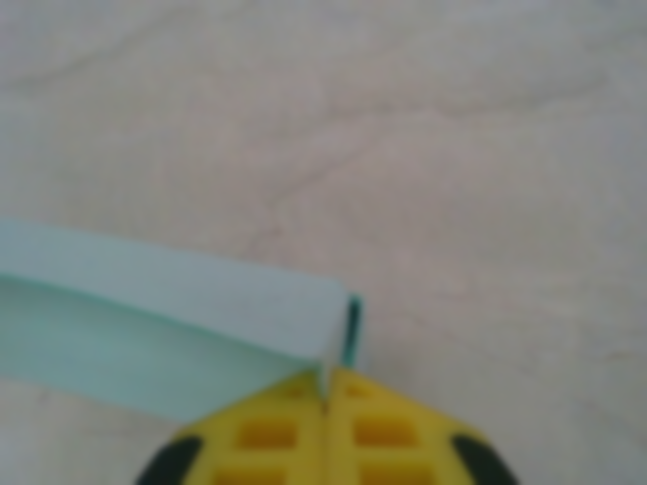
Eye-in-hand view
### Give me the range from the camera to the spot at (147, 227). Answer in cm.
23.7 centimeters

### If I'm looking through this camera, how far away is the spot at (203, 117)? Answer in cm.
25.4 centimeters

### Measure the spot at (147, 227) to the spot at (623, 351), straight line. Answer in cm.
25.6 centimeters

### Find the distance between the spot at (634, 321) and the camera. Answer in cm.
18.3 centimeters

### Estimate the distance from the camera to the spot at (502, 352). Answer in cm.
18.8 centimeters

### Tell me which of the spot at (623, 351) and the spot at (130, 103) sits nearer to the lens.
the spot at (623, 351)

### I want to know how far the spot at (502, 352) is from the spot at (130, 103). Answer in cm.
27.2 centimeters

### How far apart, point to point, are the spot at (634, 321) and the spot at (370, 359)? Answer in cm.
12.4 centimeters

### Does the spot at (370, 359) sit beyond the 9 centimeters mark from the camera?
yes

